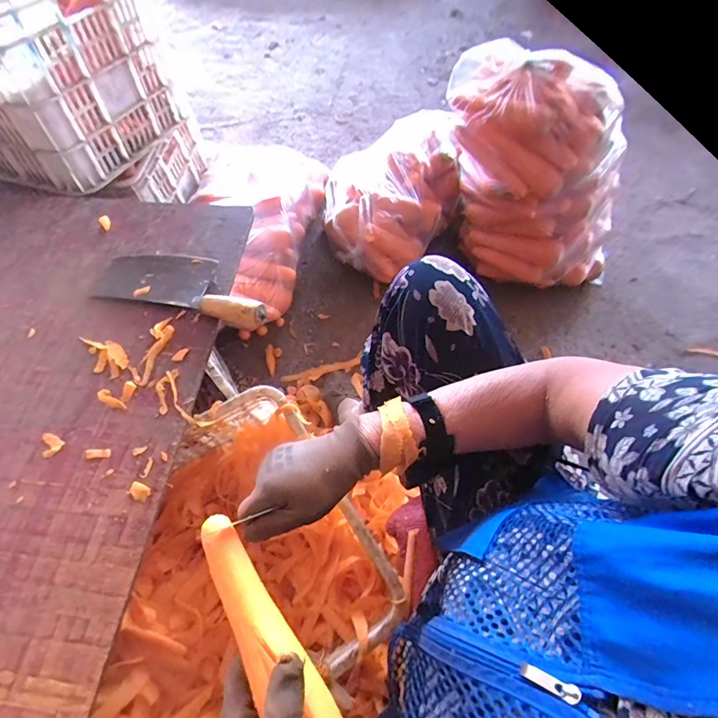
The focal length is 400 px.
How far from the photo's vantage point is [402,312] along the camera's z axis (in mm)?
493

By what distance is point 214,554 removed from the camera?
0.322m

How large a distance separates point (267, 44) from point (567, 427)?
1723 millimetres

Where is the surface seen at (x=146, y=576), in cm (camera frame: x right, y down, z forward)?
(-29.6, 30.4, 56.1)

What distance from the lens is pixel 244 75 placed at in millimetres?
1380

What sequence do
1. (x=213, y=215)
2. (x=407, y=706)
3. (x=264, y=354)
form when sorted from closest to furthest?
(x=407, y=706) < (x=213, y=215) < (x=264, y=354)

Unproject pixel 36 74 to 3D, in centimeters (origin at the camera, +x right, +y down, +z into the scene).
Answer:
(-46.5, -41.0, 58.0)

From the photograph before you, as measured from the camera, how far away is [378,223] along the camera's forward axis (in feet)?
2.812

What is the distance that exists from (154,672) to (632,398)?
2.016 feet

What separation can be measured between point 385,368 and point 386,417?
0.544ft

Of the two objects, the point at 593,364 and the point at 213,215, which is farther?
the point at 213,215

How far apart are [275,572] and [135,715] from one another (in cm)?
21.3

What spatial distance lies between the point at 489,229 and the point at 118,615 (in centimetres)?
86.5

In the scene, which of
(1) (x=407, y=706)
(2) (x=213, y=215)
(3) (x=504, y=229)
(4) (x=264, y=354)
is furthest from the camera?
(4) (x=264, y=354)

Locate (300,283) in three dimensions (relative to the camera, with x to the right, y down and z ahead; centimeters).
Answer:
(-15.0, -19.4, 102.9)

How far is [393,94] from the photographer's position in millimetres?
1322

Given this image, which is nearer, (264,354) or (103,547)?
(103,547)

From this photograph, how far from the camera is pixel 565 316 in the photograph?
37.31 inches

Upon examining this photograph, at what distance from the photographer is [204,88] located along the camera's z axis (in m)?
1.358

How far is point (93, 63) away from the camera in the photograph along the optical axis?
0.644 meters

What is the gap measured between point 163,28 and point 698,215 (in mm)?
1878

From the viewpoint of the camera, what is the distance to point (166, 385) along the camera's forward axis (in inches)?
19.87

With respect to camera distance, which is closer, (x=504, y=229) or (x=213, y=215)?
(x=213, y=215)
